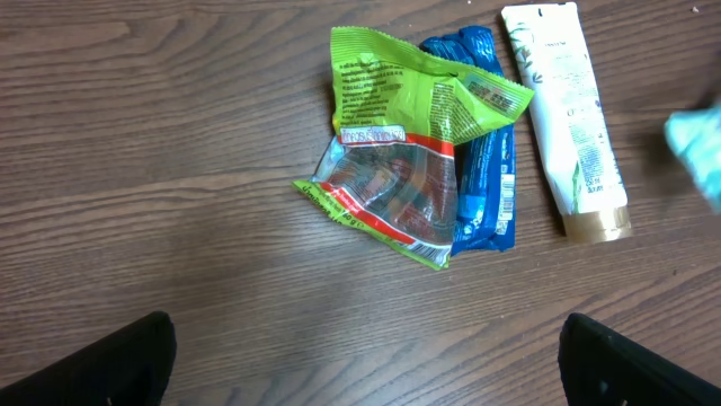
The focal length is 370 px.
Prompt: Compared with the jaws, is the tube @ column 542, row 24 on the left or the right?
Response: right

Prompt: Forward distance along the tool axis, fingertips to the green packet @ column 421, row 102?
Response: ~18.1 cm

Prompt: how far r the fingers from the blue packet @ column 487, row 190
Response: ~21.3 cm

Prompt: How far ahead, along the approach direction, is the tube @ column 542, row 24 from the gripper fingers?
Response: ~28.3 cm

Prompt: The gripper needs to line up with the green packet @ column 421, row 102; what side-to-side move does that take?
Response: 4.1 cm to the right

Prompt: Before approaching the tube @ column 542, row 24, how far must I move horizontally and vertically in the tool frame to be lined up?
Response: 15.8 cm to the right, 7.4 cm up

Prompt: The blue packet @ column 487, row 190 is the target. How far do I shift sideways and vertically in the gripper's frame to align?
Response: 9.6 cm to the right, 4.1 cm down

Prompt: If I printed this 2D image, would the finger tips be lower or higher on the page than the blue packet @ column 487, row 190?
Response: lower

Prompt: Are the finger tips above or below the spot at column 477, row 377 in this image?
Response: above

